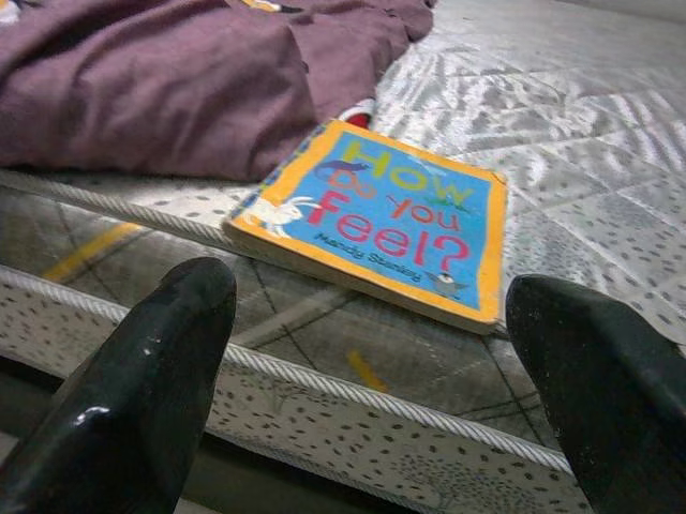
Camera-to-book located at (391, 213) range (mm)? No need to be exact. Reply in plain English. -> I'd estimate 300 mm.
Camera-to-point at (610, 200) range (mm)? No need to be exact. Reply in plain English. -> I'd estimate 378 mm.
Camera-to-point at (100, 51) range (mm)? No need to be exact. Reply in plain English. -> I'd estimate 285 mm.
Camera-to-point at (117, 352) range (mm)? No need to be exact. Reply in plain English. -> I'd estimate 61 mm.
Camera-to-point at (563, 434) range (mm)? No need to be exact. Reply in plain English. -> I'd estimate 78 mm.
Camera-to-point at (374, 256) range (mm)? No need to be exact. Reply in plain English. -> I'd estimate 262 mm.
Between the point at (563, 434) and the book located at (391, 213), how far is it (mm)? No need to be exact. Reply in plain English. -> I'd say 231 mm.
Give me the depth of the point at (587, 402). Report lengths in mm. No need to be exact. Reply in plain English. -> It's roughly 71 mm from the lens.
